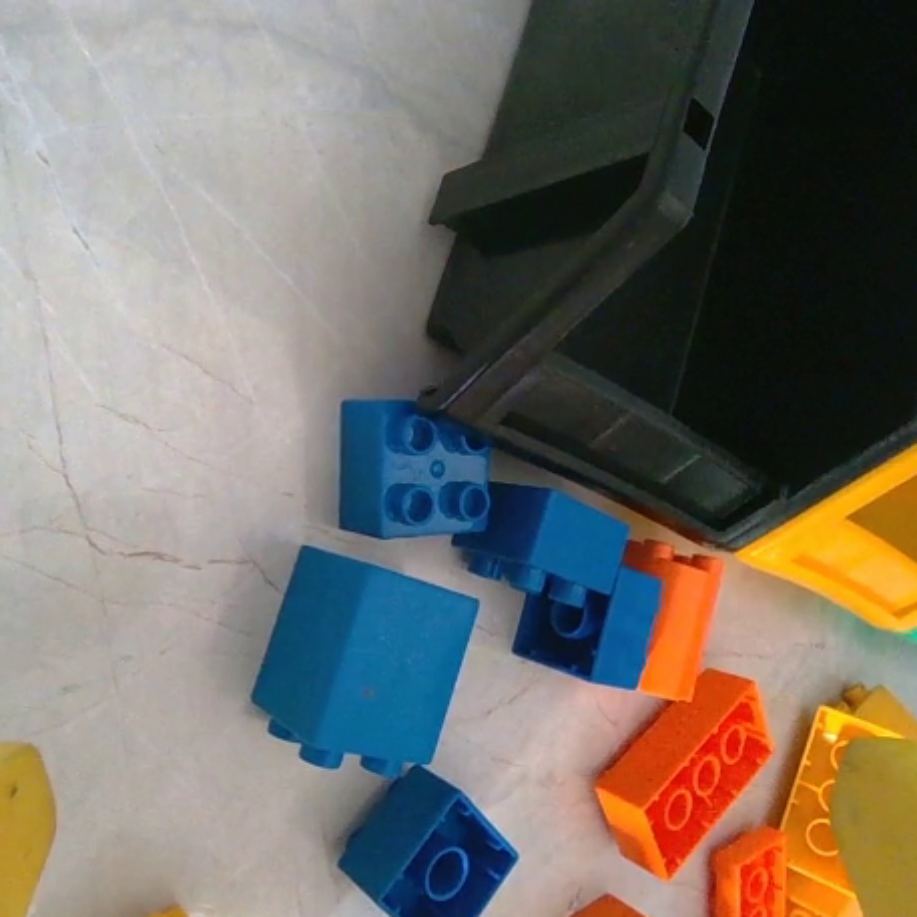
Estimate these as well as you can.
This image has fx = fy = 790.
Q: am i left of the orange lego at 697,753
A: yes
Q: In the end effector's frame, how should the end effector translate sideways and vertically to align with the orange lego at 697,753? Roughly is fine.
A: right 0.09 meters, then down 0.12 meters
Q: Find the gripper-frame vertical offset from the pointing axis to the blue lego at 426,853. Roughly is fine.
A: down 0.09 meters
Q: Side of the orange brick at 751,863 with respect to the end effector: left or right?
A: right
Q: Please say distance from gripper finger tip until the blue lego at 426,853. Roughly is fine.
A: 0.11 meters
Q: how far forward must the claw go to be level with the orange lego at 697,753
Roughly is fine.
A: 0.12 meters
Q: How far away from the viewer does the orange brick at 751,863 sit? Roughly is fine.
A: 0.29 meters
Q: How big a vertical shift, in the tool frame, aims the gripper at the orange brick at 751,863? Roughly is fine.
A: down 0.18 meters
